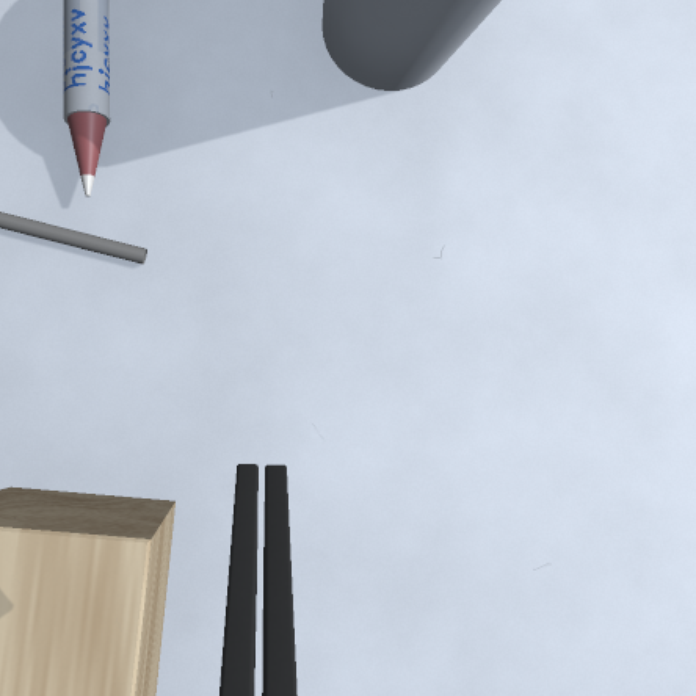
which way to nudge the arm for the spot at (587, 119), left or right

Right

Distance the end effector must still advance to come level with the marker in mm?

Around 176 millimetres

From the wrist cam's point of view, where is the marker relative to the gripper's aim, horizontally and vertically in mm?

65 millimetres to the left; 69 millimetres up

Is the fingertip distance to the spot at (76, 44) shorter than 90 millimetres?

Nope

Give the up/down error between the gripper's forward axis and the spot at (587, 119), measured in the wrist camera view. (Unit: mm)

47 millimetres up

Forward gap along the tool axis between gripper tips and the spot at (587, 119) in mm?

Around 197 millimetres

